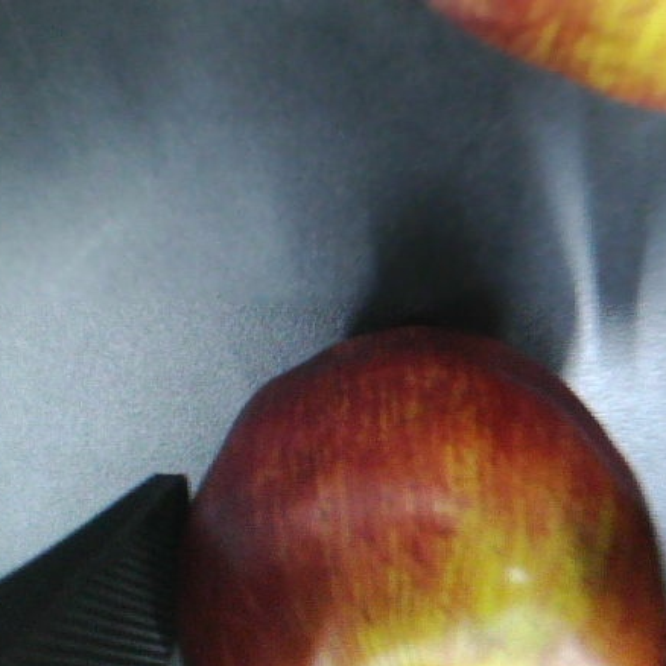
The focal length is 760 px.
How far to the left or right of where the gripper is pointing is the pinker apple at 420,546 (centimeters)?
-> left 0.2 centimetres
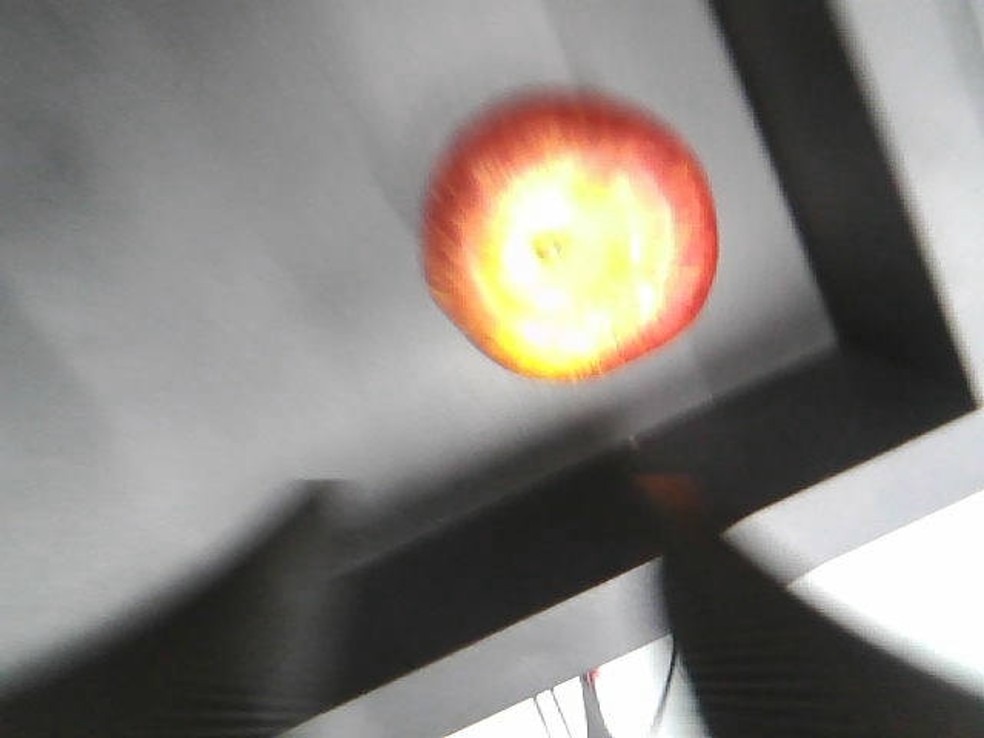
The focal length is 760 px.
How far to the left or right of where the gripper is pointing is the red apple (centimeters)?
-> right 1.9 centimetres
